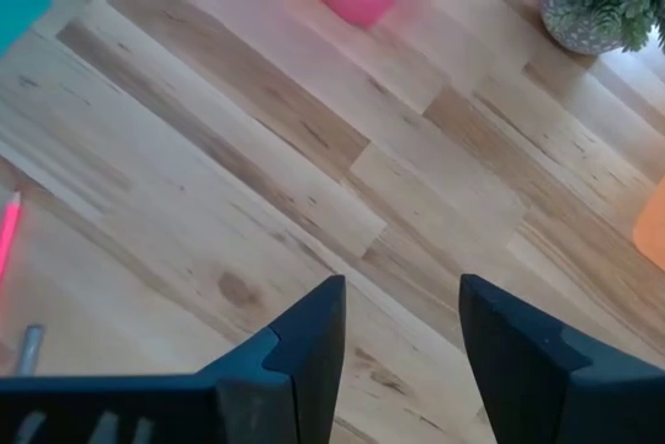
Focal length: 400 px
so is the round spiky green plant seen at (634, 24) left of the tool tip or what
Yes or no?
no
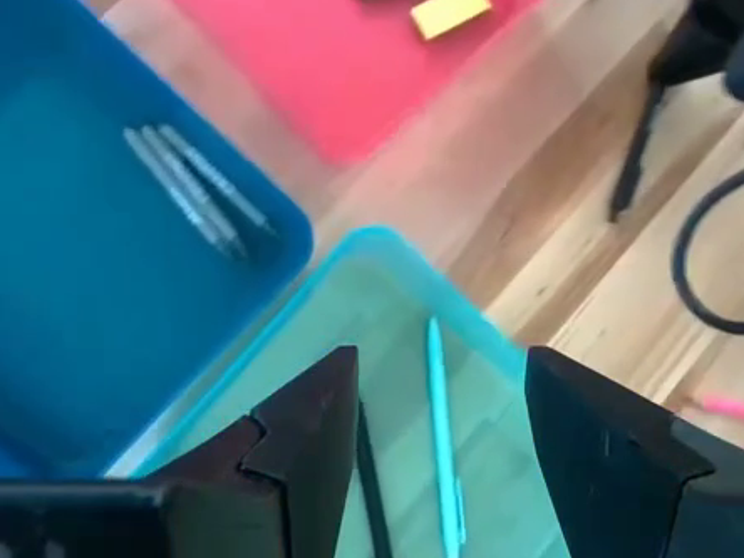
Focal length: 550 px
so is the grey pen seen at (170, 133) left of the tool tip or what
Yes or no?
yes
